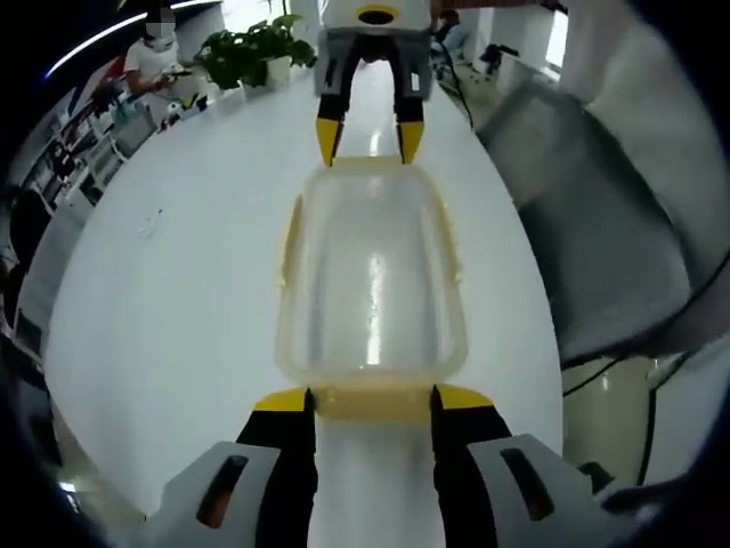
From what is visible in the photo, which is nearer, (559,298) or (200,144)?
(559,298)

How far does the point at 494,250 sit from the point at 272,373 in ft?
0.880

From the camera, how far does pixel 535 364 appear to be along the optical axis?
0.627ft

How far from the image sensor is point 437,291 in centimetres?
20.8

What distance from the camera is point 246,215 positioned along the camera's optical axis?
286 mm

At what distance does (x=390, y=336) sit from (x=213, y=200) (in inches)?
12.94

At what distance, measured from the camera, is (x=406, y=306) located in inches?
7.85

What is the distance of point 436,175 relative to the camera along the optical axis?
1.039 feet

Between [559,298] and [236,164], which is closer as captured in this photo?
[559,298]

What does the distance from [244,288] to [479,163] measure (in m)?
0.382

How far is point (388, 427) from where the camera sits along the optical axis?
0.173m

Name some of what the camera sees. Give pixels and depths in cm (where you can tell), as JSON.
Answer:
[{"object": "container", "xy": [370, 274], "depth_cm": 21.2}, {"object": "plant", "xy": [253, 51]}]

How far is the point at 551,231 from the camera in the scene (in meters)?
0.255

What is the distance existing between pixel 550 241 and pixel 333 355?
11.75 inches

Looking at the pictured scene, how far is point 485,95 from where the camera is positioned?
253.5 centimetres

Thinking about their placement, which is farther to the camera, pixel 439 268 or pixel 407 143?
pixel 439 268

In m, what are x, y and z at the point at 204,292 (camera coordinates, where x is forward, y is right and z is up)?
(0.232, -0.192, -0.021)

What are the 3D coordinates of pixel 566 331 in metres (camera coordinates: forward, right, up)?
(0.203, 0.223, -0.065)
